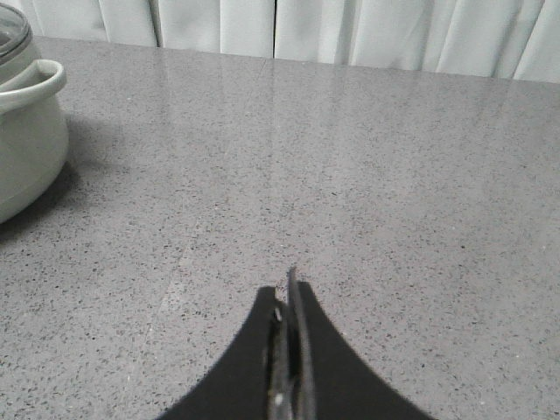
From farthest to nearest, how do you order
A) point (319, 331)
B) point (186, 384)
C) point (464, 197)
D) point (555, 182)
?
1. point (555, 182)
2. point (464, 197)
3. point (186, 384)
4. point (319, 331)

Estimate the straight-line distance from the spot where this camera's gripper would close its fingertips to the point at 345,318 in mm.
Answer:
209

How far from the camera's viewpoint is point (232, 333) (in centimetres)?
29.9

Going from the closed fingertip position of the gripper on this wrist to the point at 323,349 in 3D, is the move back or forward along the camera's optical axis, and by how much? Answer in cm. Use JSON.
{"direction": "back", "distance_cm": 3.6}

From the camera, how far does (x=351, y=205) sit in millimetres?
417

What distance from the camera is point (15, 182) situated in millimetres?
340

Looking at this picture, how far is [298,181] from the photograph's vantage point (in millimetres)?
445

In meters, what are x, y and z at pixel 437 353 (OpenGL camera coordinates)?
(0.109, -0.104, -0.294)

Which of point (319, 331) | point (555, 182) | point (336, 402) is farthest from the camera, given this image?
point (555, 182)

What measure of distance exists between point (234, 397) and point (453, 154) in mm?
490

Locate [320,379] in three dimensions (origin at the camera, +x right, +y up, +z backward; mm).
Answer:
(7, -30, -71)

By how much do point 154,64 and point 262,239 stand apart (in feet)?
1.40

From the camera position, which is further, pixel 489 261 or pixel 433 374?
pixel 489 261

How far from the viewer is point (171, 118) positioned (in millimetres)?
541

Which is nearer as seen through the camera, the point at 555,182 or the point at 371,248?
the point at 371,248

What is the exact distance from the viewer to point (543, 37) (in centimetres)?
65.1

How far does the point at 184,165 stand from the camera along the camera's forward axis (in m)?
0.46

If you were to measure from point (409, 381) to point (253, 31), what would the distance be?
0.58m

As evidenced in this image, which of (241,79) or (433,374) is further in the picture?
(241,79)

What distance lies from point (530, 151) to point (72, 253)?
502 millimetres

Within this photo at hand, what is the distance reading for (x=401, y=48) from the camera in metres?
0.68

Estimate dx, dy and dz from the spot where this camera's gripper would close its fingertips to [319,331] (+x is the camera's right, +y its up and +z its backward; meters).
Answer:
(0.006, 0.005, 0.029)

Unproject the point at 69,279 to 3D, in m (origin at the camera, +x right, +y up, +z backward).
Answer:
(-0.158, -0.061, -0.330)

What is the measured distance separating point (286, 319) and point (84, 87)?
598mm

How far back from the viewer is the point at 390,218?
1.327 ft

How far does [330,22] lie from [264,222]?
42.0 cm

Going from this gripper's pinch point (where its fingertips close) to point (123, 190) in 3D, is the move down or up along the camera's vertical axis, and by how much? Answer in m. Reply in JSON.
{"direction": "up", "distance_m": 0.041}
